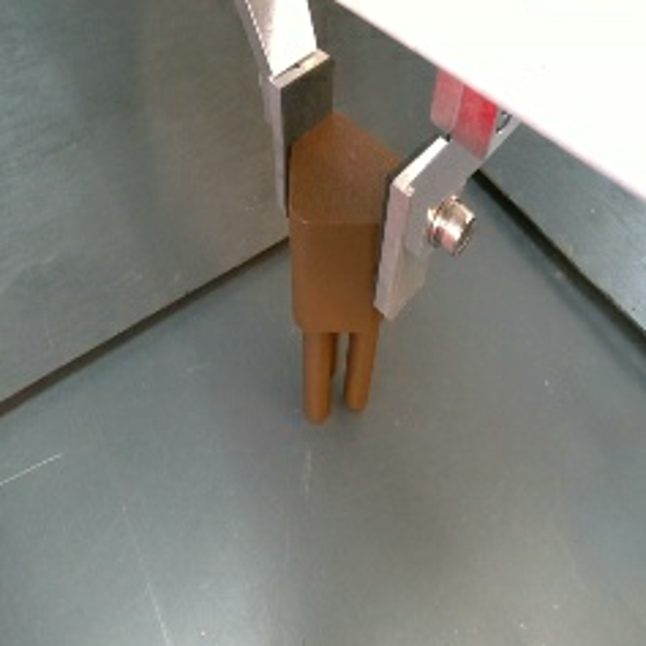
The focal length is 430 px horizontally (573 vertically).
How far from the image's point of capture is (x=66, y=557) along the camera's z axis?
0.172 metres

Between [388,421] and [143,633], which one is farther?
[388,421]

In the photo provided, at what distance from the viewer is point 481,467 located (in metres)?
0.198

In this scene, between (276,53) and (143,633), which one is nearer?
(276,53)

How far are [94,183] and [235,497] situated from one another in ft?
0.421

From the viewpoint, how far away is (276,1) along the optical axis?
12.7 centimetres

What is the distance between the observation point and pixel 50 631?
0.525 ft

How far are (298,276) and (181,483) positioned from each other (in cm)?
9.5

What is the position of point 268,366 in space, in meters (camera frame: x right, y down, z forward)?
(-0.028, 0.017, 0.216)

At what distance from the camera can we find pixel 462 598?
172mm

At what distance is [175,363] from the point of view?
0.215m

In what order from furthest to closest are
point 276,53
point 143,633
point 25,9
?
point 25,9 → point 143,633 → point 276,53

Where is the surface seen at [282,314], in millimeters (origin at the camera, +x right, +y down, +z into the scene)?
(-22, -3, 231)

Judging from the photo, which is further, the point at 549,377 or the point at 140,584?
the point at 549,377

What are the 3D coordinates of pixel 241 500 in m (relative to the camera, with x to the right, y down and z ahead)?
(-0.036, 0.058, 0.186)

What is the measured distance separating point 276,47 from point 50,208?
0.420 feet

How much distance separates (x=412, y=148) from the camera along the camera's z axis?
284 millimetres

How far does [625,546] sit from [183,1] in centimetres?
27.9

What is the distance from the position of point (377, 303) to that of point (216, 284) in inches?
4.99

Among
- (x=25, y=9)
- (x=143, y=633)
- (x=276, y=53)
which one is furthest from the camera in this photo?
(x=25, y=9)

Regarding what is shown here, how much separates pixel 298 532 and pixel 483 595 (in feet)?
0.257

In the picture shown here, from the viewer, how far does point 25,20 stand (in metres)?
0.182

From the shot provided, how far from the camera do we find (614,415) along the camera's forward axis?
213mm
